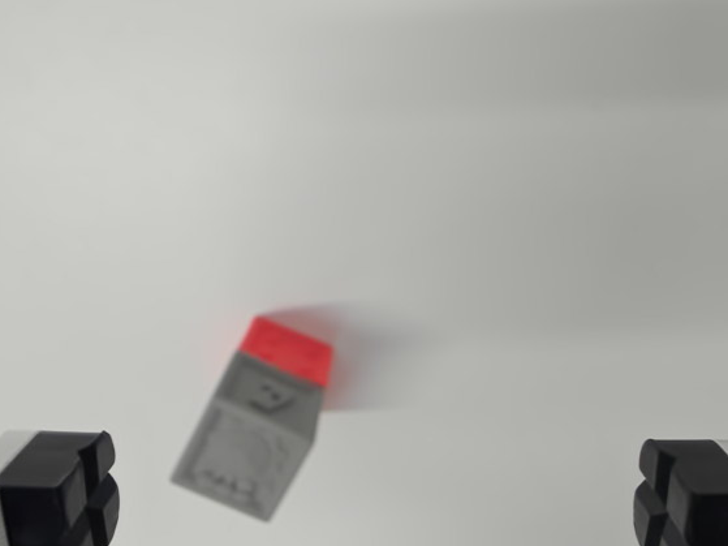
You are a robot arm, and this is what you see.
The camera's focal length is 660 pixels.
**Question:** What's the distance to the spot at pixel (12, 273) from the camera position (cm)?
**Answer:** 41.9 cm

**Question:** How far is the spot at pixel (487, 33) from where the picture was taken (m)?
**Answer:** 0.365 m

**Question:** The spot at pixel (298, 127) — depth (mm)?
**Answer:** 385 mm

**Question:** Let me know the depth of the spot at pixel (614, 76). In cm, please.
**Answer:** 36.9 cm

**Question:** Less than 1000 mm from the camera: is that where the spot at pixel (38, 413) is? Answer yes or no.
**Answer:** yes

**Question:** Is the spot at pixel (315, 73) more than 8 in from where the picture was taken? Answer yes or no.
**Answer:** yes

